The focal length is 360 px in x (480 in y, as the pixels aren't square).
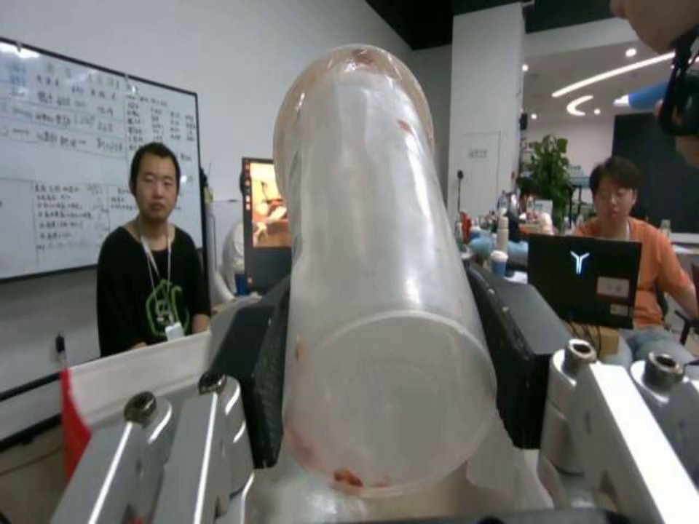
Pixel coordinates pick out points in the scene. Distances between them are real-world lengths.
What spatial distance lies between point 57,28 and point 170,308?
55.74 inches

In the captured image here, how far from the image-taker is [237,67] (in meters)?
3.023

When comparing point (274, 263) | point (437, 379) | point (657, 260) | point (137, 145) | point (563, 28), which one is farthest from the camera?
point (563, 28)

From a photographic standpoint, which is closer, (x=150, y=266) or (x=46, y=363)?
(x=150, y=266)

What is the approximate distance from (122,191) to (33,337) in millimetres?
786

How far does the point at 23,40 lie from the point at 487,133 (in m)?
5.512

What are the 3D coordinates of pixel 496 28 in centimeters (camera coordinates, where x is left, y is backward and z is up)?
(-230.2, -547.9, 280.7)

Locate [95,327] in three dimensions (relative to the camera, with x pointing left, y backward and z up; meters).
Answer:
(1.640, -2.260, -0.294)

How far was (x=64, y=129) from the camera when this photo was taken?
189.1 cm

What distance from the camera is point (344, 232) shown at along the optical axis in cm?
10.2

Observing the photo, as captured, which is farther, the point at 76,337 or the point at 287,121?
the point at 76,337

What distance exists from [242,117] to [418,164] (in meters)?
3.277

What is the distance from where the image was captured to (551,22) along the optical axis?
5.406 metres

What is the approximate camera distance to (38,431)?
2.060m

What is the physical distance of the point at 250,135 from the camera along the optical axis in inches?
125.44

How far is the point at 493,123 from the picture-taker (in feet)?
18.331

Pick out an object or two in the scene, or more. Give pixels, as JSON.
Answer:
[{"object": "cup", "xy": [379, 292]}]

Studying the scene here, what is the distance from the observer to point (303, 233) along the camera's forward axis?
0.371ft
